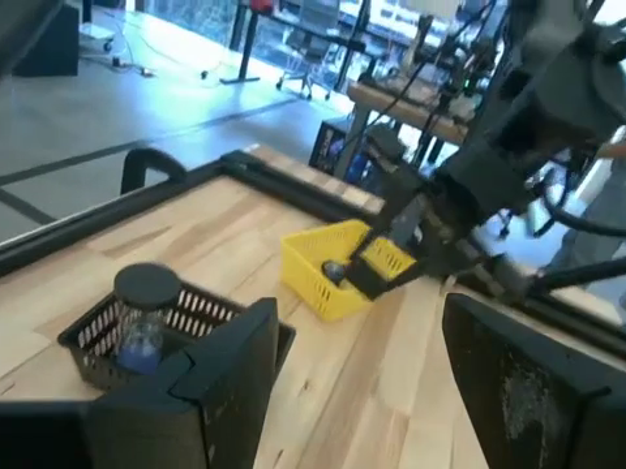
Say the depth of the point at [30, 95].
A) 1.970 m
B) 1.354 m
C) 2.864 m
C)
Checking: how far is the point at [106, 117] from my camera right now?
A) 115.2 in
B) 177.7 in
A)
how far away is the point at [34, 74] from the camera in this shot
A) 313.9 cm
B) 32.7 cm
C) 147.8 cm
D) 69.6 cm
A)
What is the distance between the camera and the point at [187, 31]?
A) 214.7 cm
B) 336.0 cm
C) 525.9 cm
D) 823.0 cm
C)
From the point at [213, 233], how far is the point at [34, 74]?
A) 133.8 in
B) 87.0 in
A)
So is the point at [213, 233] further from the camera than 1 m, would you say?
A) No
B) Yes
A)
